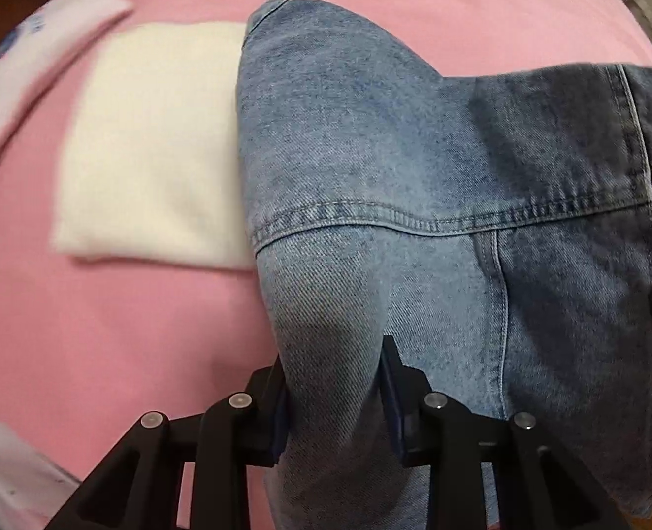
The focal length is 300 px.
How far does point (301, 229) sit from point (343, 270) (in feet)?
0.07

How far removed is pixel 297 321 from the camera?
10.0 cm

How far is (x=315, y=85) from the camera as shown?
12.6cm

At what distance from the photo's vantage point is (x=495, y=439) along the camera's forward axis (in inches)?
2.38

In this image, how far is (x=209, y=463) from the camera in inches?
2.12

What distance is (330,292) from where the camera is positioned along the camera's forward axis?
10.2 cm

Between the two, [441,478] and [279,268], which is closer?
[441,478]

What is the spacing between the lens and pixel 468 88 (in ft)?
0.56

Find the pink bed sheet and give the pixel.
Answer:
[101, 319]

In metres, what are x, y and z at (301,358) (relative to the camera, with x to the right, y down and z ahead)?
(-0.009, 0.031, 0.098)

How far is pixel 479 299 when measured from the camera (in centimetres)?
15.9

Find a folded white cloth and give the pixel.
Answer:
(150, 147)

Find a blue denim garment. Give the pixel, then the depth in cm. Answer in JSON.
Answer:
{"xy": [446, 171], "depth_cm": 16.5}

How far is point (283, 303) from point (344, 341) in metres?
0.03

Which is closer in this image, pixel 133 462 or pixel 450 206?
pixel 133 462

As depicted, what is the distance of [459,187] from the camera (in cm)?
16.7

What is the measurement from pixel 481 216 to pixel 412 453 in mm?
148

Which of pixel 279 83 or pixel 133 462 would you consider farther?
pixel 279 83

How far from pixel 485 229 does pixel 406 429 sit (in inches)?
5.48

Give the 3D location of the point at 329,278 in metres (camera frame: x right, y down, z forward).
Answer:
(0.001, 0.004, 0.103)
